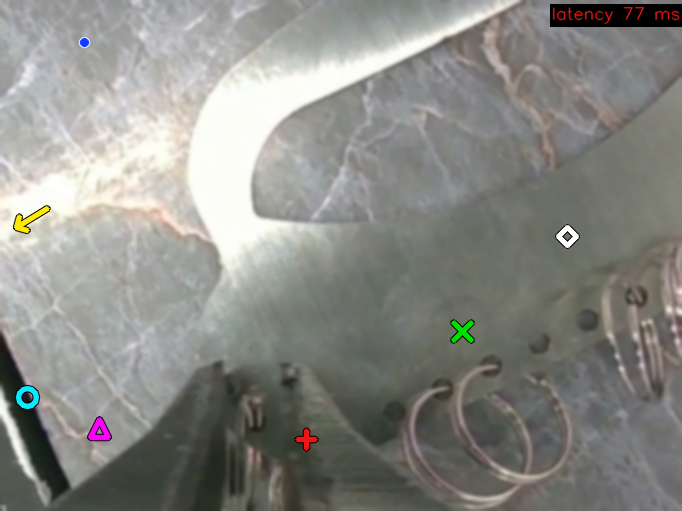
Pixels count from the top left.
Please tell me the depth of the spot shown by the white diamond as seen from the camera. 16.0 cm
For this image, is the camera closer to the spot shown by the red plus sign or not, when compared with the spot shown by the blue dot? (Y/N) Y
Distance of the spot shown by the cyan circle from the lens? 15.8 cm
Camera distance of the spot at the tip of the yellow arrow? 15.7 cm
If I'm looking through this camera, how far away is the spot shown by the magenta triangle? 15.6 cm
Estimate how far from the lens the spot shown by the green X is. 15.9 cm
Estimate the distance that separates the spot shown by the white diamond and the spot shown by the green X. 2.7 cm
